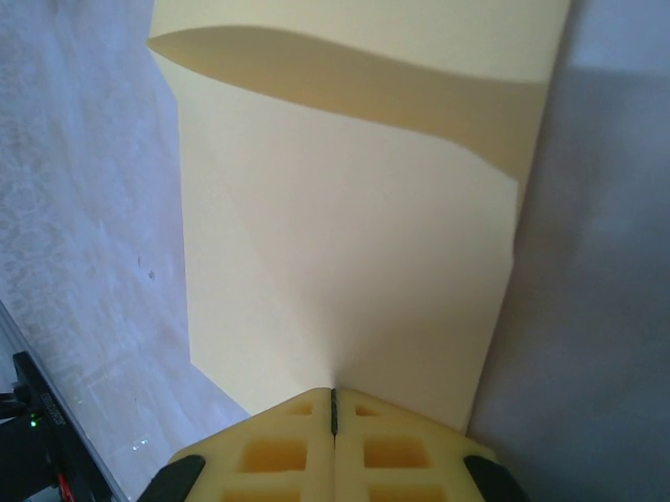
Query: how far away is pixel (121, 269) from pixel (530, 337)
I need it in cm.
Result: roughly 15.9 cm
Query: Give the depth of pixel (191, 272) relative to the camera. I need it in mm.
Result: It's about 128 mm away.
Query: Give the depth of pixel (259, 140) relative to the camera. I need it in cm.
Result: Its depth is about 9.1 cm.
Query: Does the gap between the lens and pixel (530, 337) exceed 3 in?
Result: no
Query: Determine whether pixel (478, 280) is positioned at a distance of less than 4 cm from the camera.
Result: no
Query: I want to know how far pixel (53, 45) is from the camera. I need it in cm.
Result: Pixel (53, 45) sits about 16.4 cm away.
